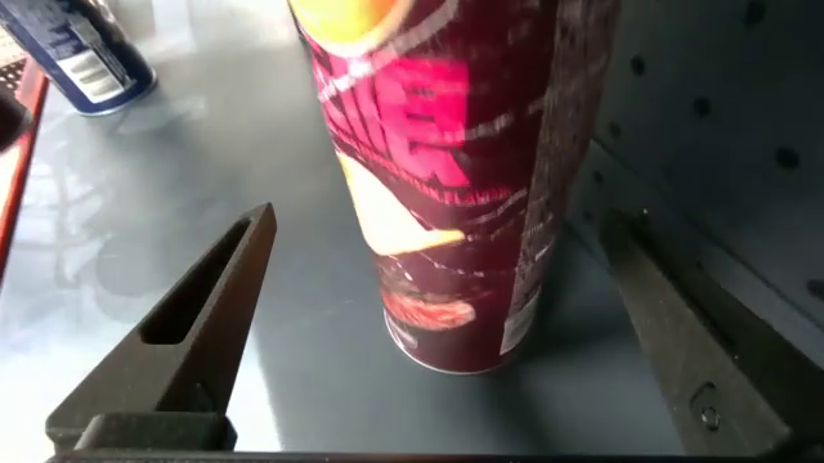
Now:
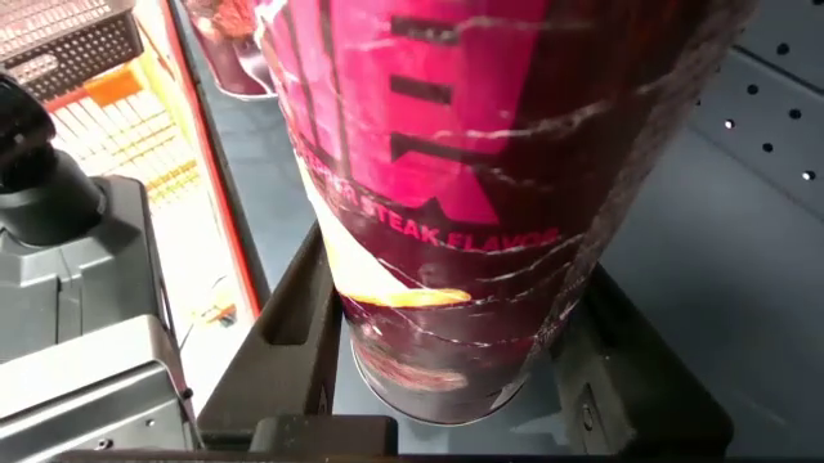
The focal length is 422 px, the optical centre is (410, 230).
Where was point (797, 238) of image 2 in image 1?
[656, 395]
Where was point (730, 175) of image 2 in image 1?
[588, 288]
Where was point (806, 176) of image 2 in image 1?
hidden
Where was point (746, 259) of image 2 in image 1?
[578, 425]
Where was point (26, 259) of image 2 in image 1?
out of view
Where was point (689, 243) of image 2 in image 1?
[507, 393]
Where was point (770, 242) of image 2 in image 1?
[618, 399]
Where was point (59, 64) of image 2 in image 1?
out of view
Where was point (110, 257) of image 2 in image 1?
out of view
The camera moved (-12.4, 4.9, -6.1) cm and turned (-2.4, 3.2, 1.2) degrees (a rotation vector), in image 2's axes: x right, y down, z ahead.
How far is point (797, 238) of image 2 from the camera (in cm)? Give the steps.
Match in image 1: (656, 395)
Lens distortion: small
Corrected for the turn = (656, 395) rotated by (2.4, -3.2, -1.2) degrees = (625, 366)
Parallax in x = 625 - 797 = -172 px
Pixels from centre = 625 - 410 = 215 px
Depth = (focal length · move right - pixels from centre · move ahead) / parallax = (422 · (-12.4) - 215 · (-6.1)) / (-172) = (-5232.8 - (-1311.5)) / (-172) = -3921.3 / (-172) = 22.8 cm
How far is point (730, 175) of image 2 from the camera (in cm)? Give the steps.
Match in image 1: (588, 288)
Lens distortion: small
Corrected for the turn = (588, 288) rotated by (2.4, -3.2, -1.2) degrees = (561, 266)
Parallax in x = 561 - 730 = -169 px
Pixels from centre = 561 - 410 = 151 px
Depth = (focal length · move right - pixels from centre · move ahead) / parallax = (422 · (-12.4) - 151 · (-6.1)) / (-169) = (-5232.8 - (-921.1)) / (-169) = -4311.7 / (-169) = 25.5 cm
